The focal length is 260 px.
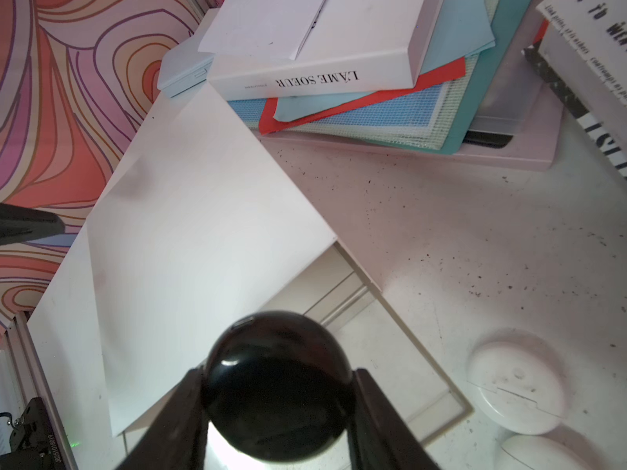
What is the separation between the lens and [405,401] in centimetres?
21.6

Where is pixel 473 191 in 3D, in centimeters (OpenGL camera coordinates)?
(13.7, 3.5, -24.7)

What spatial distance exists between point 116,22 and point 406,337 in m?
0.67

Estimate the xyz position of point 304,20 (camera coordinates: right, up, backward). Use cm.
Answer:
(-1.1, 21.2, -28.0)

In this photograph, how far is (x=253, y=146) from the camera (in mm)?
158

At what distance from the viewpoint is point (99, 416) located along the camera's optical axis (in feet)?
1.04

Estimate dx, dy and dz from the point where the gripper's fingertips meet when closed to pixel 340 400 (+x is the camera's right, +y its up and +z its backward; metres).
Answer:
(0.019, 0.003, 0.012)

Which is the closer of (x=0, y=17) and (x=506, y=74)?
(x=506, y=74)

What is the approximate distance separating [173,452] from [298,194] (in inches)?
4.13

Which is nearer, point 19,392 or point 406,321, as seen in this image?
point 406,321

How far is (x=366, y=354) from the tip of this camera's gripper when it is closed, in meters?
0.16

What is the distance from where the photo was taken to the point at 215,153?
6.71 inches

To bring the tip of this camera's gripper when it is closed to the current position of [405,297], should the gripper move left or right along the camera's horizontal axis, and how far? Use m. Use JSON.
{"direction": "right", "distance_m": 0.088}

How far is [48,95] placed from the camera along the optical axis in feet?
1.31

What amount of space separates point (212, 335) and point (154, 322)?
0.04 metres

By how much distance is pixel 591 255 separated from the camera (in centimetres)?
20.8

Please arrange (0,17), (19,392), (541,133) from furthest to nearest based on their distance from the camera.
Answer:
1. (19,392)
2. (0,17)
3. (541,133)

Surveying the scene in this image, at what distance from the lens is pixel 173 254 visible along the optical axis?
0.514 ft

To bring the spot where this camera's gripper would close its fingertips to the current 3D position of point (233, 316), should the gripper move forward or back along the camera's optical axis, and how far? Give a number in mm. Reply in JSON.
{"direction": "forward", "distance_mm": 34}

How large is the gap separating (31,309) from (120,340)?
570mm

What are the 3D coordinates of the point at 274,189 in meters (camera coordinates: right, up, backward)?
(-0.022, 0.023, -0.142)

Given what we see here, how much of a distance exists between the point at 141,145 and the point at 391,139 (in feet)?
1.55

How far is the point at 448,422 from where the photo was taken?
204 millimetres

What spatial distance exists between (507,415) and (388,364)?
7.6 cm

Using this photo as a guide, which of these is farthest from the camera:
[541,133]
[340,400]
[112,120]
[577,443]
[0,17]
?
[112,120]

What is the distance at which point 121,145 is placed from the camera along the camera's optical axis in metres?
0.52

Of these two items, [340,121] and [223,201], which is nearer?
[223,201]
